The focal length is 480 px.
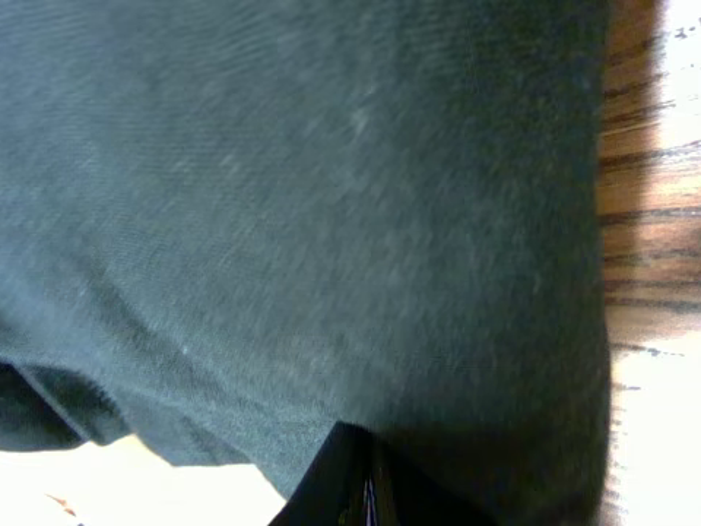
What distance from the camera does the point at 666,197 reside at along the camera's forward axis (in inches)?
2.86

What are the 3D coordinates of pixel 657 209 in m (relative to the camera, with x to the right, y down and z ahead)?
(0.050, -0.009, 0.074)

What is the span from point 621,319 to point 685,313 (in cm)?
1.0

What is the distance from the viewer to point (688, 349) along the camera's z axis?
8.0 centimetres

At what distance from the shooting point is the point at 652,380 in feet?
0.284

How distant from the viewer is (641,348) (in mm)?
85

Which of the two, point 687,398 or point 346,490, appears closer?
point 346,490

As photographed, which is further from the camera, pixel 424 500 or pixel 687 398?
pixel 687 398

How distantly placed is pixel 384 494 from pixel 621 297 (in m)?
0.055

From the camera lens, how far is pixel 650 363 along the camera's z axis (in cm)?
8.5

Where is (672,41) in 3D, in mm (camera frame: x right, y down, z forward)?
(46, -31, 65)

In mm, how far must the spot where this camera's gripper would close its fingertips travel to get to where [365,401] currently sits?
7

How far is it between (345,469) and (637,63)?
0.241ft

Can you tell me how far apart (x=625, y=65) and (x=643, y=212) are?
23 millimetres

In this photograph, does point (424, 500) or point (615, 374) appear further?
point (615, 374)

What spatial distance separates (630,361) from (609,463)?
1.08 inches

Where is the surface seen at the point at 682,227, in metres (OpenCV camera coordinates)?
(0.053, -0.006, 0.073)

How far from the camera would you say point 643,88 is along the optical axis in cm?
6.9

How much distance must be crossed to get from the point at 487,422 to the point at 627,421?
3.1 cm

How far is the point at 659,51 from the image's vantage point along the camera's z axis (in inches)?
2.60

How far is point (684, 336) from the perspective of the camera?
0.261 ft

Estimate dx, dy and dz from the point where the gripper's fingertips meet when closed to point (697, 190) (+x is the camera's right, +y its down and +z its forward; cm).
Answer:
(5.0, -4.5, -2.5)

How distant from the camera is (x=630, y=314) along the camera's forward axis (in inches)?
3.30
